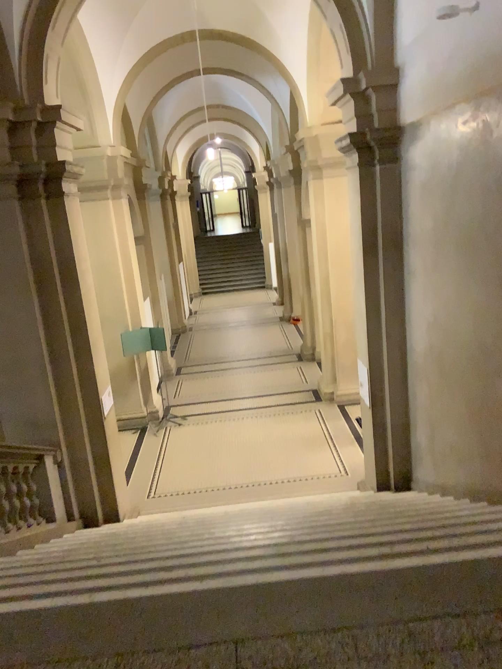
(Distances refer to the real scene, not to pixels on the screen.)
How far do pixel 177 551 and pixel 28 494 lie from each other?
7.27ft

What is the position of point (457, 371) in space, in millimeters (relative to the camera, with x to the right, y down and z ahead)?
(1606, 340, 4301)

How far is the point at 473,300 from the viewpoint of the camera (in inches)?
155

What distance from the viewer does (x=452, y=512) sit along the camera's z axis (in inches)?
132

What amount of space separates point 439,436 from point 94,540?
9.37 ft

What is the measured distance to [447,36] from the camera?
12.5ft

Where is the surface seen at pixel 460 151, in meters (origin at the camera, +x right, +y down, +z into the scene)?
(1.44, -1.20, 3.81)

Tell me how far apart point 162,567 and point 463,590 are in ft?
4.76

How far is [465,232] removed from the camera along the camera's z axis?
12.8 feet

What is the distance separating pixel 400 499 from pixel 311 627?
7.95 feet

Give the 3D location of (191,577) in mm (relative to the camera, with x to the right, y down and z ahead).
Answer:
(-267, 1136, 2521)

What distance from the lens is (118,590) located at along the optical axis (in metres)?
2.46

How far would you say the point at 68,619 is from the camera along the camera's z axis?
2.15 meters

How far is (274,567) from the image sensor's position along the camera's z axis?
8.14 ft

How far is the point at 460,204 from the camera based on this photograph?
393cm

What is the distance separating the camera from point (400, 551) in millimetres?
2484
